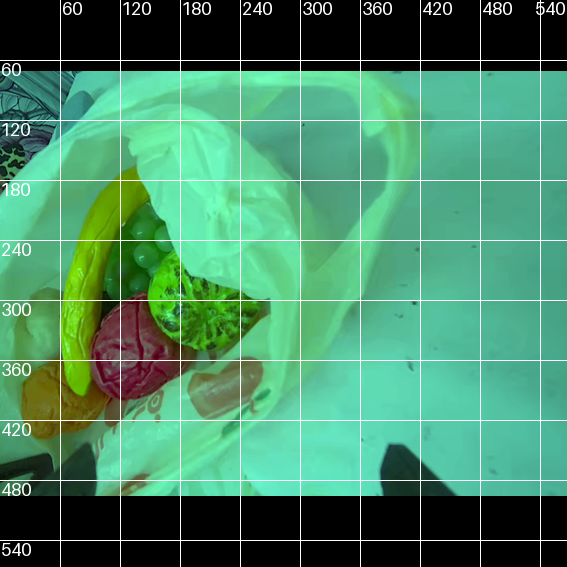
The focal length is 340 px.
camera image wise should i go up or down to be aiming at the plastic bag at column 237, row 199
up

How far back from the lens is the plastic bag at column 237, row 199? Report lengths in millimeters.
141 millimetres

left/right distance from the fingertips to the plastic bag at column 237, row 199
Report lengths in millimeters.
right 1 millimetre

